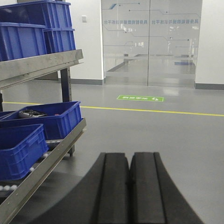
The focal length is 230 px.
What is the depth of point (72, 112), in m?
1.750
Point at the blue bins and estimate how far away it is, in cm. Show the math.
Pixel: (46, 119)
Endpoints: (0, 126), (81, 119)
Apparent size = √((81 − 0)² + (126 − 119)²) = 81 px
Actual size ≈ 56.3 cm
Distance from the camera = focal length × actual size ÷ apparent size = 230 × 56.3 ÷ 81 = 159.9 cm
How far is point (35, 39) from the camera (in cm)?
127.1
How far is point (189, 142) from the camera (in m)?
2.269
